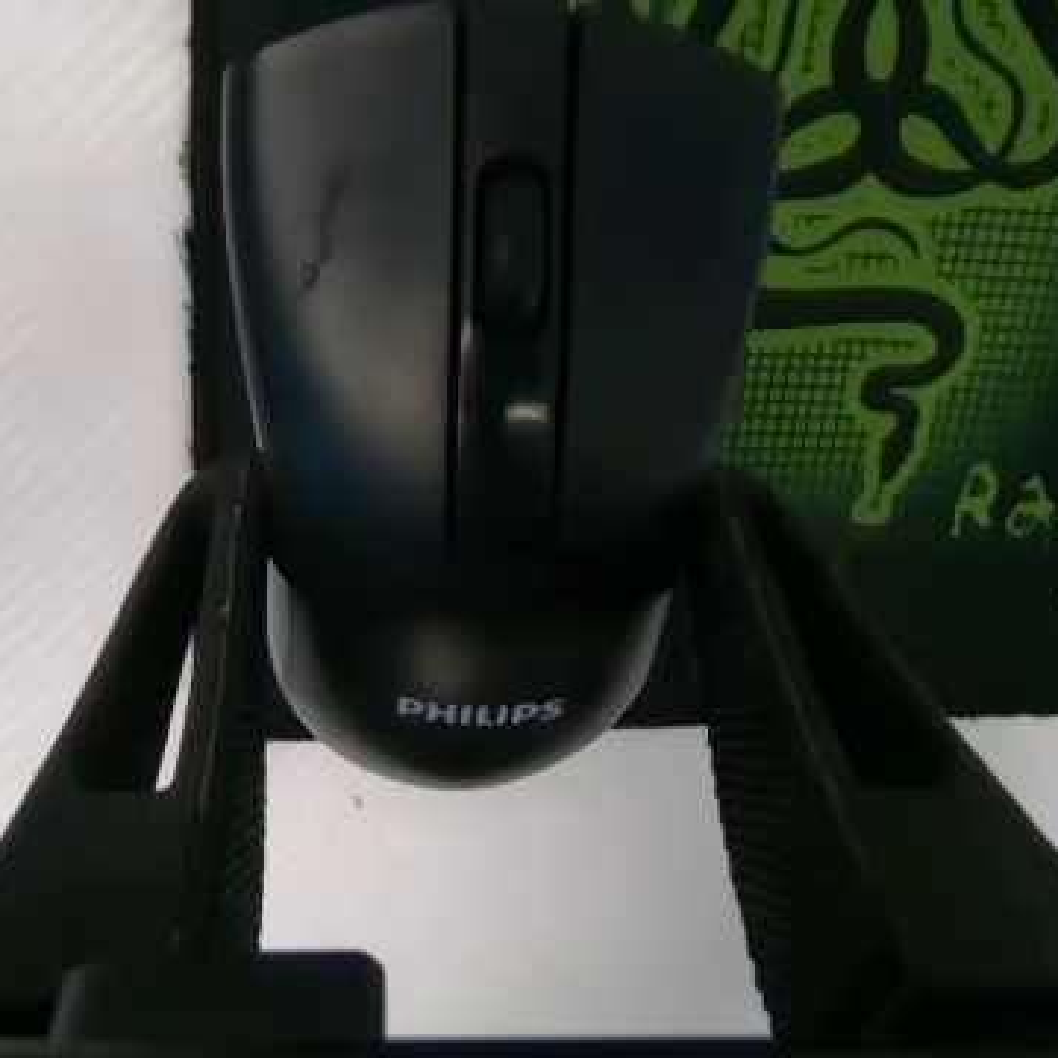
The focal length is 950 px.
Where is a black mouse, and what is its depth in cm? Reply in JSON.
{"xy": [504, 157], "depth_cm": 9.3}
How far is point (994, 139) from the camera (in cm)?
20.3
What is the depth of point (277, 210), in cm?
9.9
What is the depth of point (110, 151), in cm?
18.2
